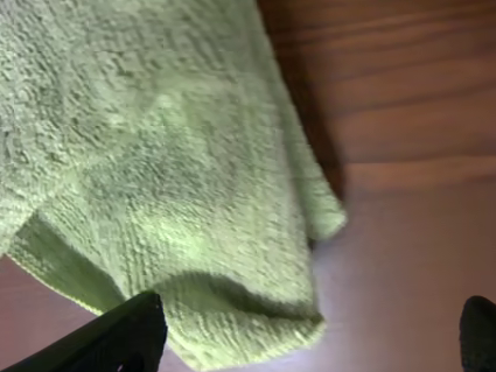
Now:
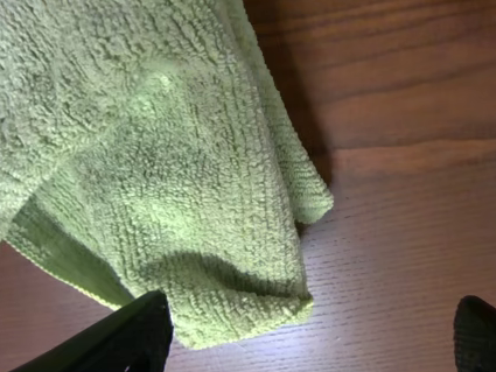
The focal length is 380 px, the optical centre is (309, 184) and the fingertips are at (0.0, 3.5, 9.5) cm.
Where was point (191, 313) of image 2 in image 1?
[199, 336]
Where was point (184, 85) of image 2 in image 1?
[199, 102]
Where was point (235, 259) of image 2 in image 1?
[245, 279]
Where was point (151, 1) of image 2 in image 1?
[167, 16]
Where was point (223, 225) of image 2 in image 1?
[234, 246]
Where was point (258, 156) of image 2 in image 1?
[273, 177]
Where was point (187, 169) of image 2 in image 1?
[199, 188]
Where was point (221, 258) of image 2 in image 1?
[231, 278]
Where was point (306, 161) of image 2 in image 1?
[319, 178]
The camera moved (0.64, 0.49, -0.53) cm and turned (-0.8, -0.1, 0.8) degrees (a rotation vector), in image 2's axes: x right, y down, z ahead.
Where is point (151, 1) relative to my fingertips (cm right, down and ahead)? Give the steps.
Match in image 1: (167, 16)
Lens distortion: small
With the camera's turn undone = (167, 16) rotated by (0.8, 0.1, -0.8) degrees = (164, 12)
Parallax in x = 164 − 151 = 13 px
Pixels from centre = 164 − 309 = -145 px
Depth = (focal length × move right − pixels from centre × move ahead) ÷ parallax = (380 × 0.64 − (-145) × (-0.53)) ÷ 13 = (243.2 − 76.85) ÷ 13 = 166.35 ÷ 13 = 12.8 cm
Right of the camera = (x − centre x) × depth ÷ focal length = (151 − 309) × 12.8 ÷ 380 = -5.3 cm
Down from the camera = (y − centre y) × depth ÷ focal length = (1 − 184) × 12.8 ÷ 380 = -6.2 cm
Offset = (right, down, depth) − fingertips = (-5.3, -6.2, 12.8) − (0.0, 3.5, 9.5) = (-5.3, -9.7, 3.3) cm
Between the fingers? no
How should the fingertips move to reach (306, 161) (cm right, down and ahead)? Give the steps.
Match in image 1: (319, 178)
Lens distortion: small
With the camera's turn undone = (319, 178) rotated by (0.8, 0.1, -0.8) degrees = (320, 173)
Parallax in x = 320 − 306 = 14 px
Pixels from centre = 320 − 309 = 11 px
Depth = (focal length × move right − pixels from centre × move ahead) ÷ parallax = (380 × 0.64 − 11 × (-0.53)) ÷ 14 = (243.2 − (-5.83)) ÷ 14 = 249.03 ÷ 14 = 17.8 cm
Right of the camera = (x − centre x) × depth ÷ focal length = (306 − 309) × 17.8 ÷ 380 = -0.1 cm
Down from the camera = (y − centre y) × depth ÷ focal length = (161 − 184) × 17.8 ÷ 380 = -1.1 cm
Offset = (right, down, depth) − fingertips = (-0.1, -1.1, 17.8) − (0.0, 3.5, 9.5) = (-0.1, -4.6, 8.3) cm
Between the fingers? no
